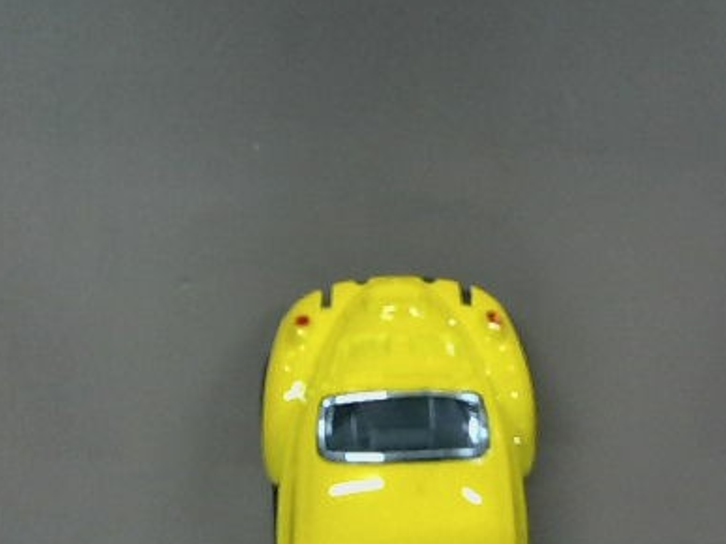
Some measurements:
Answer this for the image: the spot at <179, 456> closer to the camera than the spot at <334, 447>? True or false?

false

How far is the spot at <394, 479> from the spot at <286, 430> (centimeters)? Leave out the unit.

2.1

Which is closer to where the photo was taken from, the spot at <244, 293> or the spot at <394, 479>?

spot at <394, 479>

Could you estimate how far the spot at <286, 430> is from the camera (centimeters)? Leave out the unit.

14.5

